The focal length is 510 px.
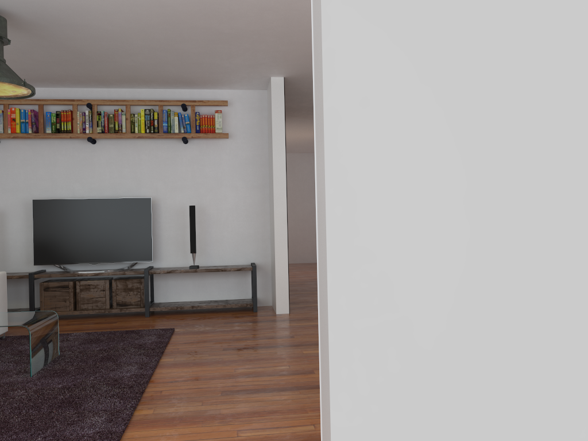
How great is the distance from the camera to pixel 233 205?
19.2 feet

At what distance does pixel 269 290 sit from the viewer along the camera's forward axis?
5915 mm

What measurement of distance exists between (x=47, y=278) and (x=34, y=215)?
0.72 meters

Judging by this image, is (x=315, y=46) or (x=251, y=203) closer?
(x=315, y=46)

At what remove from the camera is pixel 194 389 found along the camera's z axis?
119 inches

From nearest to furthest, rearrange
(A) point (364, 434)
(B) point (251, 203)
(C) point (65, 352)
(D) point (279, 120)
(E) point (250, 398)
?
(A) point (364, 434) < (E) point (250, 398) < (C) point (65, 352) < (D) point (279, 120) < (B) point (251, 203)

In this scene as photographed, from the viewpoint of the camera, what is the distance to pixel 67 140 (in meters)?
5.63

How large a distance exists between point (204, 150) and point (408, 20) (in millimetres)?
5039

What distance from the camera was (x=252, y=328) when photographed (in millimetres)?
4682

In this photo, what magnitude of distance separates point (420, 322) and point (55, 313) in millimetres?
3508

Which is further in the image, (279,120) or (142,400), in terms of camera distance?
(279,120)

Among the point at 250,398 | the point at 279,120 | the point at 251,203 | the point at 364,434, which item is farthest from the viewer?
the point at 251,203

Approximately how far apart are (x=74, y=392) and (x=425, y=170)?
2.72 m

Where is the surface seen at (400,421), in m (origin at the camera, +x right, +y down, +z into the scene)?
(0.20, 0.38, 0.96)

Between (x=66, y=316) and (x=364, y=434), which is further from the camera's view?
(x=66, y=316)

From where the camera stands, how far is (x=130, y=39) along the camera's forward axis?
13.8ft

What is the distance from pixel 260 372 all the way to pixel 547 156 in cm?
269

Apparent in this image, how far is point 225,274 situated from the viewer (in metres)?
5.85

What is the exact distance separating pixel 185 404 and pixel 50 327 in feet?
4.79

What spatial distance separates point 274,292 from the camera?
5.51 metres

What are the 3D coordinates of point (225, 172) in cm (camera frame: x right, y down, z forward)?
(-79, -55, 586)

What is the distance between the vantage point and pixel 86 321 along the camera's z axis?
204 inches

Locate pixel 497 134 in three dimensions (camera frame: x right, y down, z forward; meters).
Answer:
(0.39, -0.17, 0.98)
